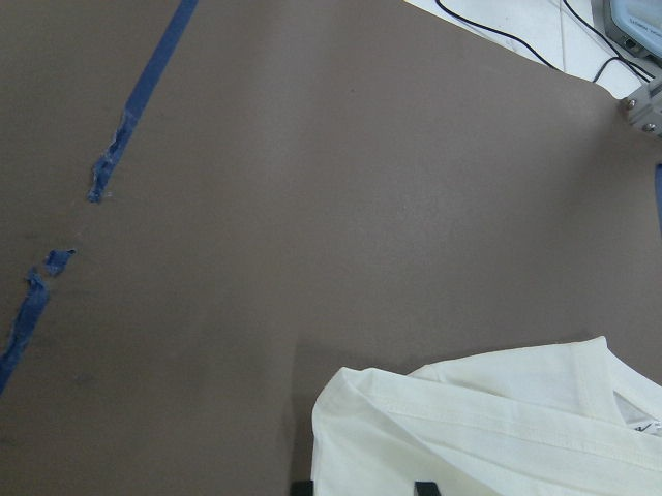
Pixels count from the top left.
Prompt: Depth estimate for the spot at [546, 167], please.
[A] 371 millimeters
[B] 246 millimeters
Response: [A] 371 millimeters

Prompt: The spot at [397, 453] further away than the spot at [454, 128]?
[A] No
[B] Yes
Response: [A] No

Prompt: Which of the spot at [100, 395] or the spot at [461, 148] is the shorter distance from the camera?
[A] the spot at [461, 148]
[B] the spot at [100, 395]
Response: [B] the spot at [100, 395]

